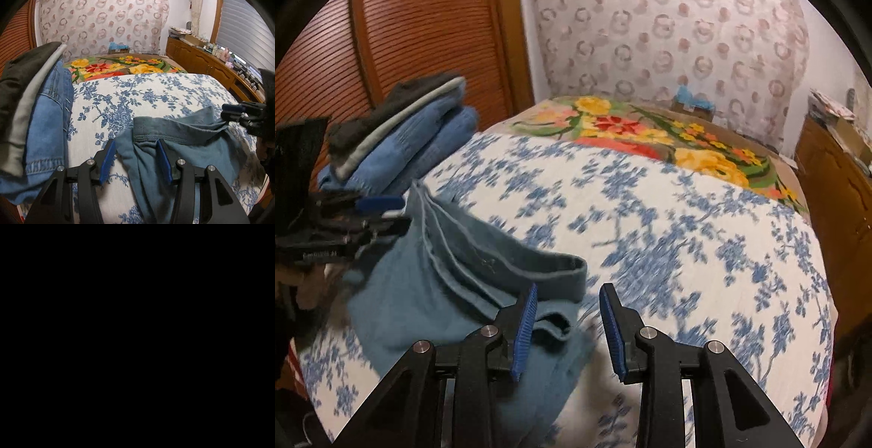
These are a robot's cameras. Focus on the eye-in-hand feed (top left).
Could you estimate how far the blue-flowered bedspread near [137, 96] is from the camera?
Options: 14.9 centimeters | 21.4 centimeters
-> 21.4 centimeters
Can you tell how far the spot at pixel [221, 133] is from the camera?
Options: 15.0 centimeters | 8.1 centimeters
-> 15.0 centimeters
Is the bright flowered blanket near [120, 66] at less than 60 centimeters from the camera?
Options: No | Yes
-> No
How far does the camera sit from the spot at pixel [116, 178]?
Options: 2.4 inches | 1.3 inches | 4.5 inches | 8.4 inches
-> 4.5 inches
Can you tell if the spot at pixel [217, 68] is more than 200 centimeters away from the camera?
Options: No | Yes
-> No
